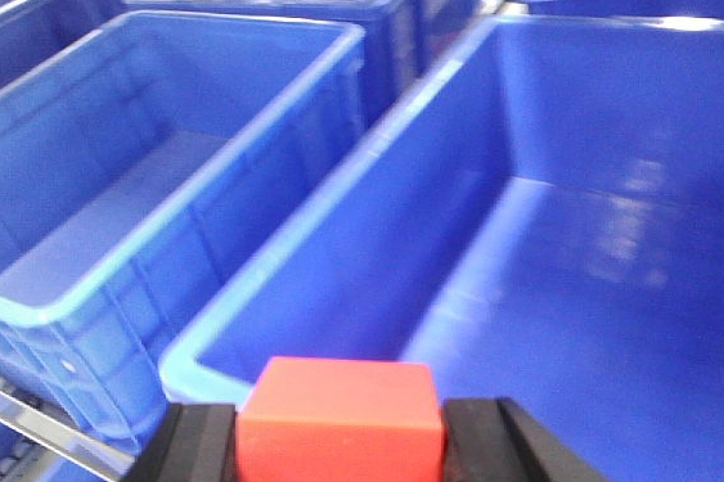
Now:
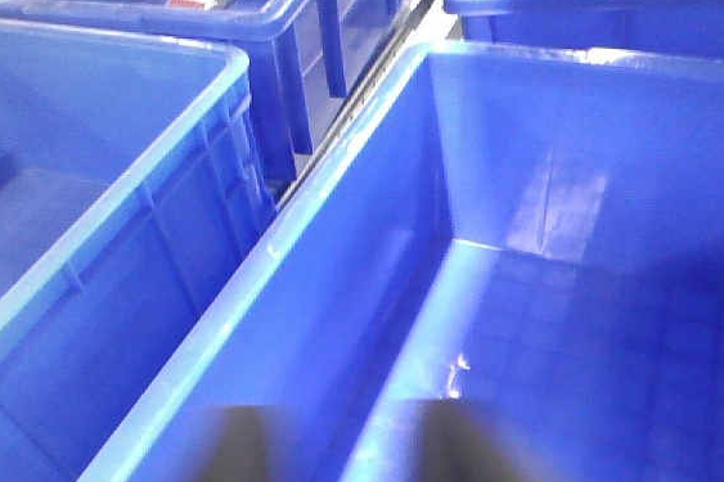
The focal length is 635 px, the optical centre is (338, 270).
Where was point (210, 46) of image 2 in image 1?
[333, 23]
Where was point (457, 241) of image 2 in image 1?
[516, 178]
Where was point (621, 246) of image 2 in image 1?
[649, 176]
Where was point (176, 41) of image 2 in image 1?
[307, 21]
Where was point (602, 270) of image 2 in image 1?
[634, 199]
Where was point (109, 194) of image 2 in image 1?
[270, 110]
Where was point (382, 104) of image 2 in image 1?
[459, 56]
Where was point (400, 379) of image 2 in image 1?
[467, 269]
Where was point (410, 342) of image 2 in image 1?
[476, 246]
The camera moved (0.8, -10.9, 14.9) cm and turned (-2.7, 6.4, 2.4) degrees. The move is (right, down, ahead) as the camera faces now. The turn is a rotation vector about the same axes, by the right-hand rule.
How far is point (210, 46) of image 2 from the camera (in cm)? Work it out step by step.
Same point in image 1: (333, 23)
Lens distortion: small
With the camera's turn undone = (333, 23) rotated by (2.7, -6.4, -2.4) degrees = (250, -12)
Shift in y = -12 - 46 = -58 px
Pixels from centre = -12 - 270 = -282 px
Depth = (focal length * move down - pixels from centre * move ahead) / shift = (635 * (-10.9) - (-282) * 14.9) / (-58) = (-6921.5 - (-4201.8)) / (-58) = -2719.7 / (-58) = 46.9 cm
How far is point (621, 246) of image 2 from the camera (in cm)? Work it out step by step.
Same point in image 1: (649, 176)
Lens distortion: small
With the camera's turn undone = (649, 176) rotated by (2.7, -6.4, -2.4) degrees = (563, 139)
Shift in y = 139 - 246 = -107 px
Pixels from centre = 139 - 270 = -131 px
Depth = (focal length * move down - pixels from centre * move ahead) / shift = (635 * (-10.9) - (-131) * 14.9) / (-107) = (-6921.5 - (-1951.9)) / (-107) = -4969.6 / (-107) = 46.4 cm
